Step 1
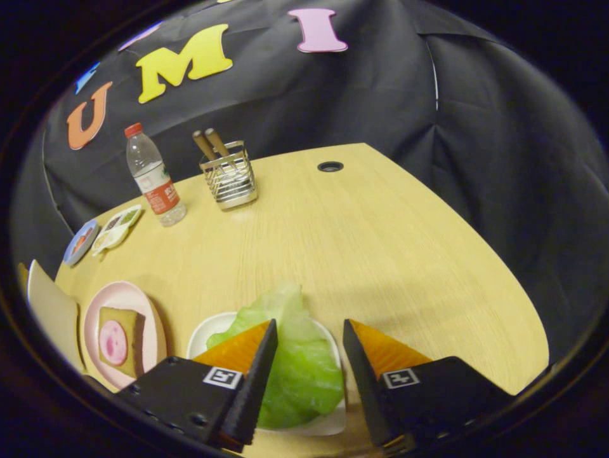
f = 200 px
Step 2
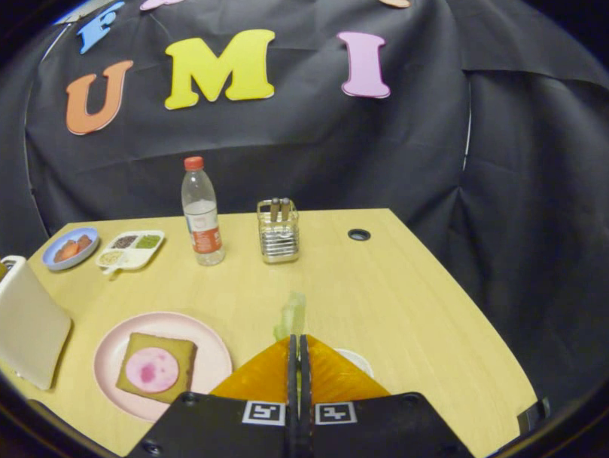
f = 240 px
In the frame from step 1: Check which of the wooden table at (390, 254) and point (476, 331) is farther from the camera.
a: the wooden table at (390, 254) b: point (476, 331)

a

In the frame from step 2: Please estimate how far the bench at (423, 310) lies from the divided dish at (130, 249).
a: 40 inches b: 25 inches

b

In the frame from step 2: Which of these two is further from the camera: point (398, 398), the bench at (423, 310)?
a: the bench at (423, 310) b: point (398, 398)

a

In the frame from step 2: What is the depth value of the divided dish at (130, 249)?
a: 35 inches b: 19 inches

b

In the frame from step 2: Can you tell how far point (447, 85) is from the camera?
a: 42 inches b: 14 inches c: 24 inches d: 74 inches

c

